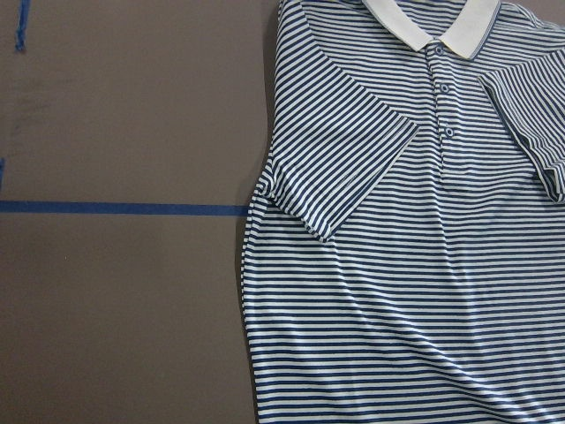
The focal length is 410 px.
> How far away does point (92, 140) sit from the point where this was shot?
36.4 cm.
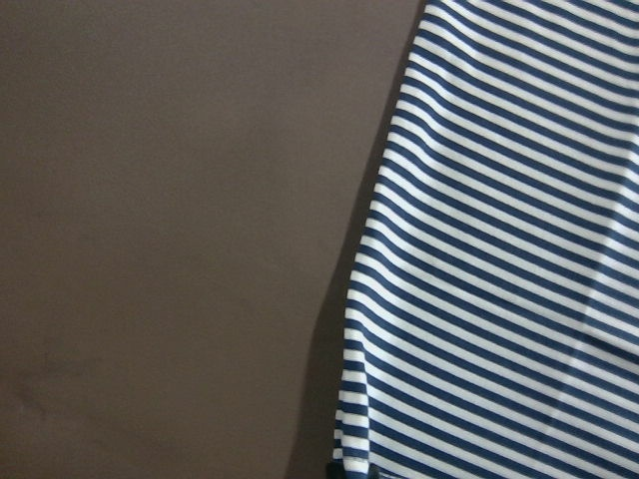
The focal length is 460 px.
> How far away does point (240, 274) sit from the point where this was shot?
17.1 cm.
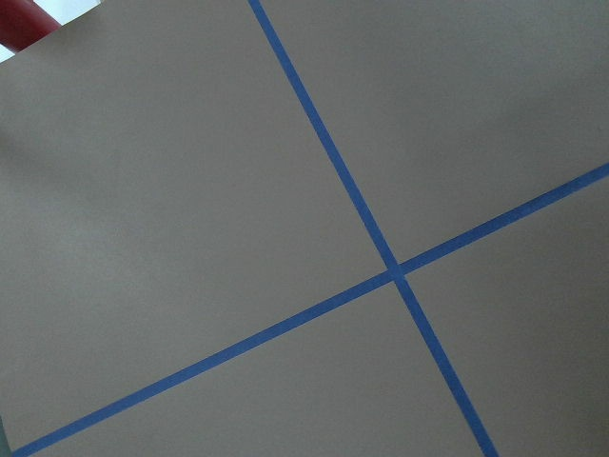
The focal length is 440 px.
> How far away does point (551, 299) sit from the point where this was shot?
34.4 cm.
